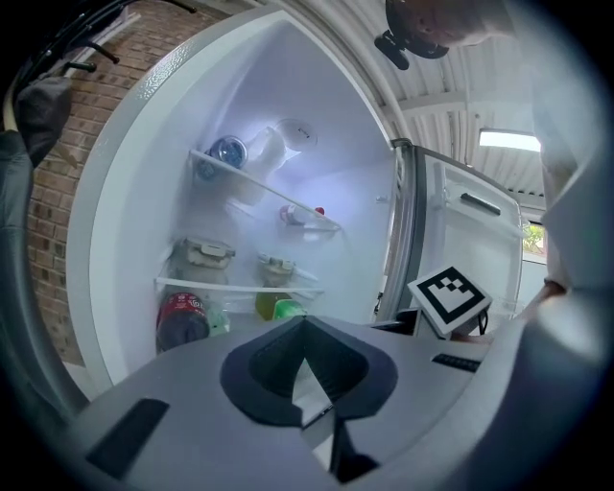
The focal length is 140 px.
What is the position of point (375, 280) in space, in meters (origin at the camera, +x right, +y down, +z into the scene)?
(0.175, 0.092, 0.338)

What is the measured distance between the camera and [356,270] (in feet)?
1.24

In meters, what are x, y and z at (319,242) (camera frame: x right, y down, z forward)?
(0.047, -0.007, 0.484)

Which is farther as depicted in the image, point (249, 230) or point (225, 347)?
point (249, 230)

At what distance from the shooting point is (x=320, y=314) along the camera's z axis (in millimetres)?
422

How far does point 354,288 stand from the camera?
371 mm

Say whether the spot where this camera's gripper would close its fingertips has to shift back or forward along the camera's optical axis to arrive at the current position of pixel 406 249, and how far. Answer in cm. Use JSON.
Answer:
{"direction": "forward", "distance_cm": 18.4}

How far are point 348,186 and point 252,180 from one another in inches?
12.57

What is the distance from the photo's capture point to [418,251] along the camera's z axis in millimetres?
279

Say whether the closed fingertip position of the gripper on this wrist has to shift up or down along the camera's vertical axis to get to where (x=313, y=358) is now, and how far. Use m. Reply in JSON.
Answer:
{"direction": "down", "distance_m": 0.030}

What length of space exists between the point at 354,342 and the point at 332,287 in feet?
1.20

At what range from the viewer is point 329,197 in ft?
1.62

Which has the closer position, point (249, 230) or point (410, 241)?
point (410, 241)

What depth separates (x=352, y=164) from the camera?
426 mm

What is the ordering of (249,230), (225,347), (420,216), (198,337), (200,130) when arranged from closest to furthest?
(225,347) < (200,130) < (198,337) < (420,216) < (249,230)

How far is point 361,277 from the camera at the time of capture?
1.195 feet

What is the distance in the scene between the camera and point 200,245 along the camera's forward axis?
268 millimetres

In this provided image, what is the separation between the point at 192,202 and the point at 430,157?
2.327 feet

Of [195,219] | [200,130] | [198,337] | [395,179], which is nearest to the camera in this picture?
[200,130]

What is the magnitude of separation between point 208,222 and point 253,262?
0.22 m

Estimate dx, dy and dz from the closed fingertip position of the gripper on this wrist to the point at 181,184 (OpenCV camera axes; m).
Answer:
(-0.230, -0.160, 0.091)

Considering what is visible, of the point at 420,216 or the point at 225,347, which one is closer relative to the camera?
the point at 225,347

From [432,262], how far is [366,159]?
33.7 centimetres

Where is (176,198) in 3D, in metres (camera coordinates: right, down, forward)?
(-0.231, -0.081, 0.200)

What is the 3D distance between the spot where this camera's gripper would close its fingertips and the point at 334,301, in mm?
324

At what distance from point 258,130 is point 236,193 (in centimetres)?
17.4

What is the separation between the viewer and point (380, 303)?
1.029 feet
